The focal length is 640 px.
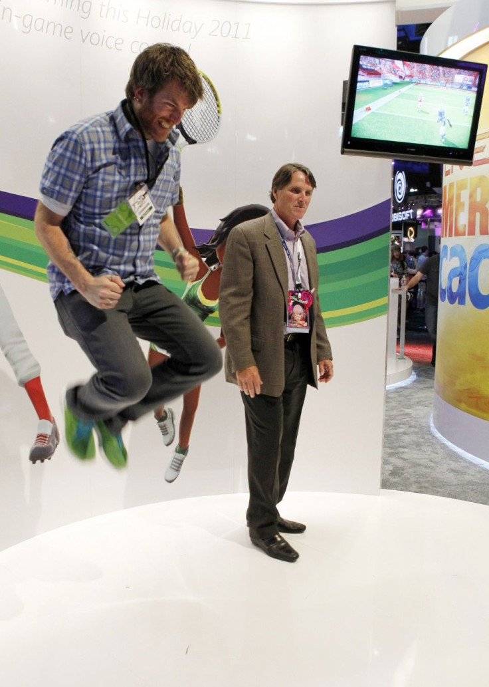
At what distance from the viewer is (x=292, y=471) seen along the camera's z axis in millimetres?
4156

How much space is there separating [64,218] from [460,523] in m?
2.83

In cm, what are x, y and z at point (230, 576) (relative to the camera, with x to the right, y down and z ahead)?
(-7, 110, 300)

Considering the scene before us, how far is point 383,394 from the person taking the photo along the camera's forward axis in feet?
13.3

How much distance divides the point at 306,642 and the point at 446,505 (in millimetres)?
1852

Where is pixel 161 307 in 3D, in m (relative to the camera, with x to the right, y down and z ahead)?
(-0.30, -0.13, 2.30)

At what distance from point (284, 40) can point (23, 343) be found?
2.28 meters

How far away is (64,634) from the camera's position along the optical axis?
250 cm

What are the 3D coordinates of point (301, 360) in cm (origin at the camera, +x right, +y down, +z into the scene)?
(30, 9, 327)

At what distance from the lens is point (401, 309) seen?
27.9ft

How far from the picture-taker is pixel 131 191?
2127 millimetres

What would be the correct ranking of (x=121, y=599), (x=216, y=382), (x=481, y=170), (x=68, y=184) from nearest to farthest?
(x=68, y=184) < (x=121, y=599) < (x=216, y=382) < (x=481, y=170)

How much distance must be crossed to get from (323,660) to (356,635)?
225 millimetres

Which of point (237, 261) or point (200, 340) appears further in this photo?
point (237, 261)

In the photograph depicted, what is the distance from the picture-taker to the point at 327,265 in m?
3.92

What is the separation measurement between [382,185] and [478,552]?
2.16 m

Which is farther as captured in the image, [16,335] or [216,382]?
[216,382]

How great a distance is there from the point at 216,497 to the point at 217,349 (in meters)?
1.89

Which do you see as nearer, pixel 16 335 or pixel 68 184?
pixel 68 184

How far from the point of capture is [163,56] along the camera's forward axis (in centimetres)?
207

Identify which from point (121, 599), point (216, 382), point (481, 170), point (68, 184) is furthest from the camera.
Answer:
point (481, 170)

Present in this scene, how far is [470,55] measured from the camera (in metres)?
4.61

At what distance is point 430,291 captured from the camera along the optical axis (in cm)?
746
